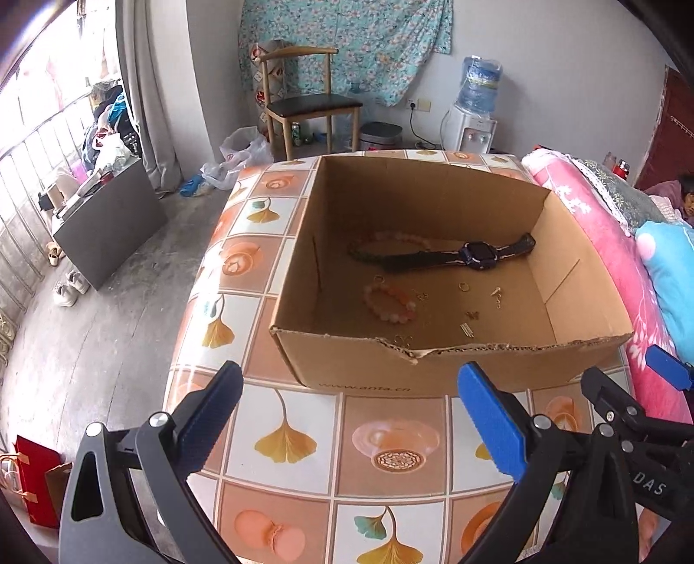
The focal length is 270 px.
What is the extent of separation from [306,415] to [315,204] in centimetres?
18.8

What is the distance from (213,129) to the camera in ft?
3.777

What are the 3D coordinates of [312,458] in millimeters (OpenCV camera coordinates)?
(-29, 137, 190)

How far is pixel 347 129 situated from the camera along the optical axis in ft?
4.706

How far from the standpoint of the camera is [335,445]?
0.197 meters

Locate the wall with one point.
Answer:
(477, 29)

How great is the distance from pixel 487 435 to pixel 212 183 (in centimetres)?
149.6

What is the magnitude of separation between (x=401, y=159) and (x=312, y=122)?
1598 millimetres

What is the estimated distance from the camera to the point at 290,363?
0.583ft

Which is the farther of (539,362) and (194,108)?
(194,108)

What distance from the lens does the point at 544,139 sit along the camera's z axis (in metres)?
1.377

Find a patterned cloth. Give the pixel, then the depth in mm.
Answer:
(303,437), 201 mm

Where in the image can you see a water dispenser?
(474, 108)

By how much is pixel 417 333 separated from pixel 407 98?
175.9 centimetres

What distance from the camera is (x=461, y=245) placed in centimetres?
33.2

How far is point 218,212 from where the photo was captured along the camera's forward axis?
1143 millimetres

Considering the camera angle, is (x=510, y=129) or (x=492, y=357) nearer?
(x=492, y=357)

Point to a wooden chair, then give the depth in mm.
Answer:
(303, 100), 1058 mm

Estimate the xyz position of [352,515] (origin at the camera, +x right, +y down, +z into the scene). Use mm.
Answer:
(4, 178, 159)

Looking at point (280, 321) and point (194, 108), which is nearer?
point (280, 321)

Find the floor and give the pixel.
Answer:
[108, 347]

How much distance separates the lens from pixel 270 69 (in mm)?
1096
